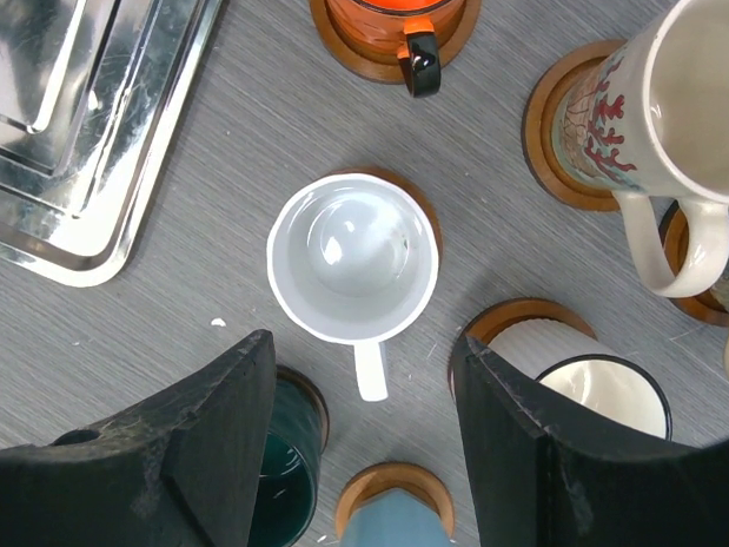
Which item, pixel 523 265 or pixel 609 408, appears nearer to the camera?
pixel 609 408

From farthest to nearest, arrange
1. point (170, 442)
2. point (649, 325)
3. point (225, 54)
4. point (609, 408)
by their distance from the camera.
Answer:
point (649, 325), point (225, 54), point (609, 408), point (170, 442)

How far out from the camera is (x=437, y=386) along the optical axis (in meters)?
0.370

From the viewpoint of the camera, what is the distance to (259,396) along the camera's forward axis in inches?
5.06

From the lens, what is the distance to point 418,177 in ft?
1.142

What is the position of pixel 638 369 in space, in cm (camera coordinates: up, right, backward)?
(-5.0, 14.2, -25.8)

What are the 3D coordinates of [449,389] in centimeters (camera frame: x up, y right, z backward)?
(-8.5, 6.2, -37.0)

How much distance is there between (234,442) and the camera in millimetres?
105

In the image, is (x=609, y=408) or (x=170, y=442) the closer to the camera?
(x=170, y=442)

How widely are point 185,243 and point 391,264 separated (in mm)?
144

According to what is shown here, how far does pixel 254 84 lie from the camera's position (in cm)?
34.0

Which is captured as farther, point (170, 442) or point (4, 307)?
point (4, 307)

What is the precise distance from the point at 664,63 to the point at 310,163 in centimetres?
22.0

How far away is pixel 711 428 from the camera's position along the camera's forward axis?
0.372 m

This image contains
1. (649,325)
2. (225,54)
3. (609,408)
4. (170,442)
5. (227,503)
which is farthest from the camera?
(649,325)

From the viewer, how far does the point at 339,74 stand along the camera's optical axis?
1.112 feet

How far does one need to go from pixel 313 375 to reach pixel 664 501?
0.333 metres

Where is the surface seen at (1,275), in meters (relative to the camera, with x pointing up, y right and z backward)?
(-0.001, -0.256, -0.360)

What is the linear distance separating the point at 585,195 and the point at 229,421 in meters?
0.305

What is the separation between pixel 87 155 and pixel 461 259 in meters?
0.264

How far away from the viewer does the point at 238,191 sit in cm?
35.1

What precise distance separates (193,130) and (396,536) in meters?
0.290

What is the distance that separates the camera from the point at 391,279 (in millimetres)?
344
